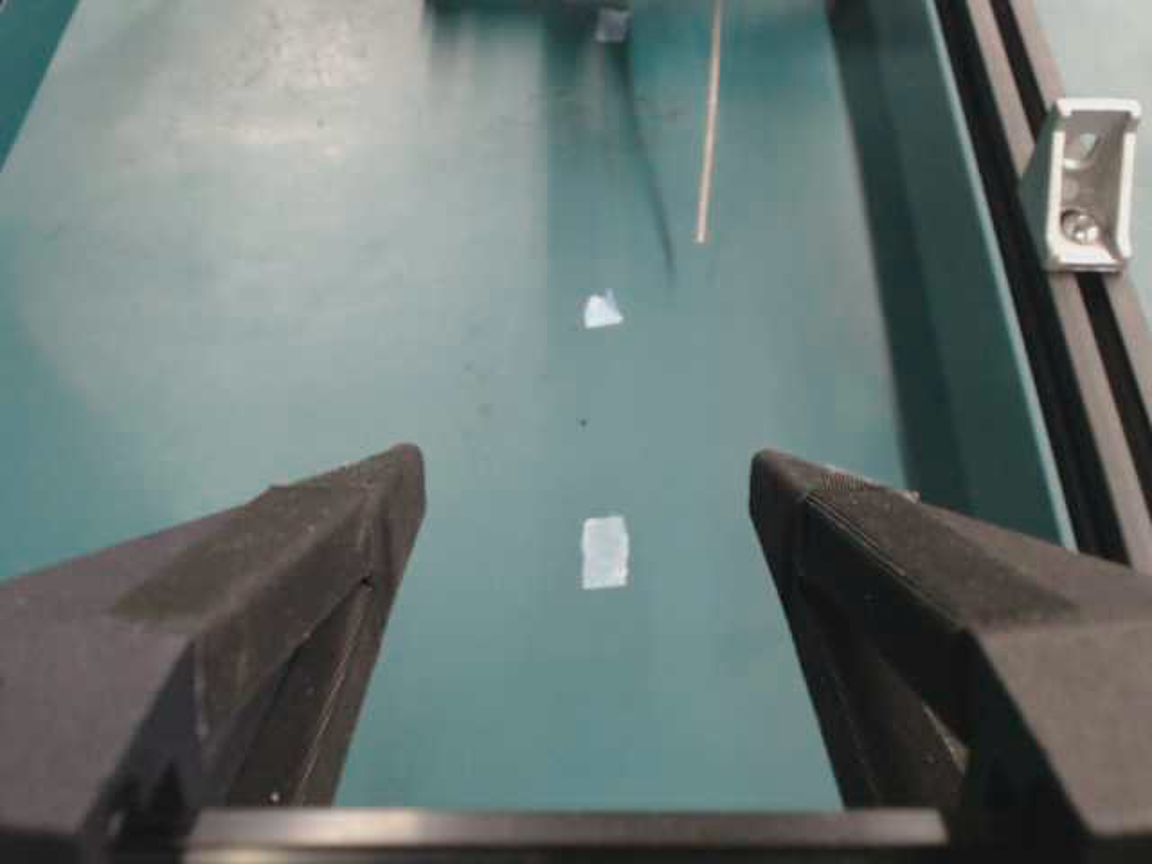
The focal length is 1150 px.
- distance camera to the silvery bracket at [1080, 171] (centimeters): 26.7
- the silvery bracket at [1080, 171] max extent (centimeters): 3.8
